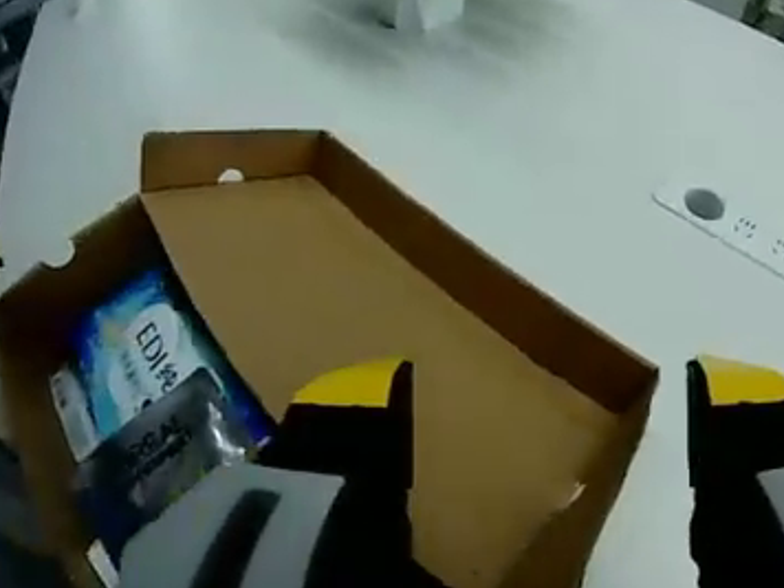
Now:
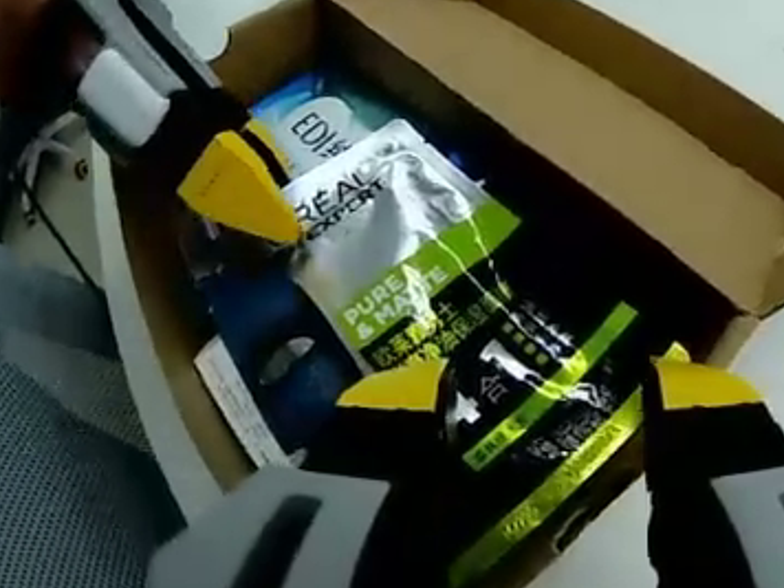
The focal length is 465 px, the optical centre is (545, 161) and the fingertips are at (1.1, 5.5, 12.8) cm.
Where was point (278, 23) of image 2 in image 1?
[111, 232]
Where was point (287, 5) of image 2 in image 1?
[116, 214]
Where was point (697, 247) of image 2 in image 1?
[450, 514]
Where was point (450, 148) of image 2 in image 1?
[241, 400]
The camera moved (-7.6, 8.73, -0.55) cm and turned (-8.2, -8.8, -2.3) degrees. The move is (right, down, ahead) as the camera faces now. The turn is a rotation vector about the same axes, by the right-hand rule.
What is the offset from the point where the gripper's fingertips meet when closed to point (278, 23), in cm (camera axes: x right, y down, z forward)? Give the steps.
Match in image 1: (111, 232)
Lens distortion: too large to triangulate
Depth by eye ~ 24.4 cm
Right of the camera ~ -16.5 cm
Down from the camera ~ -8.6 cm
Offset = (right, down, depth) - fingertips = (-16.5, -8.6, 24.4) - (1.1, 5.5, 12.8) = (-17.6, -14.1, 11.6) cm
Between the fingers? no
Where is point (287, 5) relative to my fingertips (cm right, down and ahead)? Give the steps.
Match in image 1: (116, 214)
Lens distortion: too large to triangulate
Depth by eye ~ 24.3 cm
Right of the camera ~ -15.9 cm
Down from the camera ~ -9.6 cm
Offset = (right, down, depth) - fingertips = (-15.9, -9.6, 24.3) - (1.1, 5.5, 12.8) = (-17.0, -15.1, 11.5) cm
Between the fingers? no
